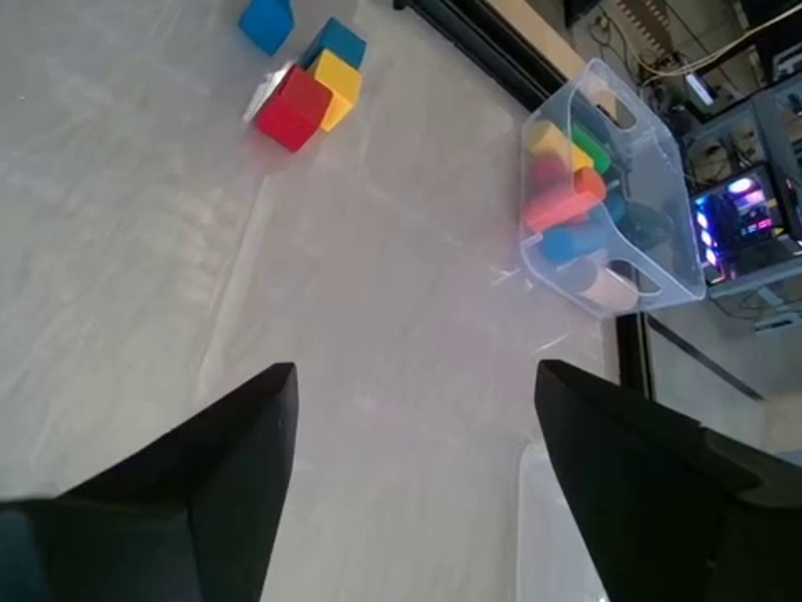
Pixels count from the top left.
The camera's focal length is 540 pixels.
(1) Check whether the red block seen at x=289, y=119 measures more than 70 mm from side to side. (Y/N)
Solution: N
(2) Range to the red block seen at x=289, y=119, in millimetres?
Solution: about 308 mm
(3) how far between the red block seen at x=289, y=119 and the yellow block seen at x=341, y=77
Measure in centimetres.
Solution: about 4.8 cm
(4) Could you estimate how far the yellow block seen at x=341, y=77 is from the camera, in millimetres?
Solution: about 328 mm
